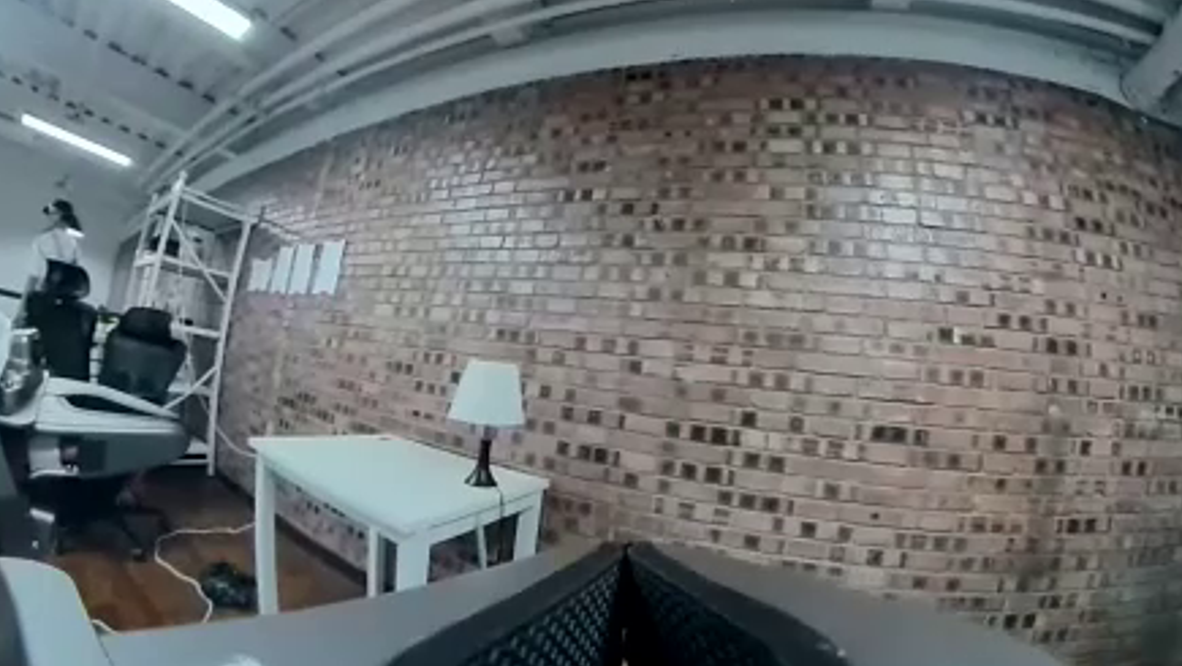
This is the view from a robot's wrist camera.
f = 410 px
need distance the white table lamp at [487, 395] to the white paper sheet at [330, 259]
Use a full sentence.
In the real scene, the white table lamp at [487, 395] and the white paper sheet at [330, 259] are separated by 60.9 inches, point to point.
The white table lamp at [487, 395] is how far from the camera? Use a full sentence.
Measured from the camera, the white table lamp at [487, 395] is 43.0 inches away.
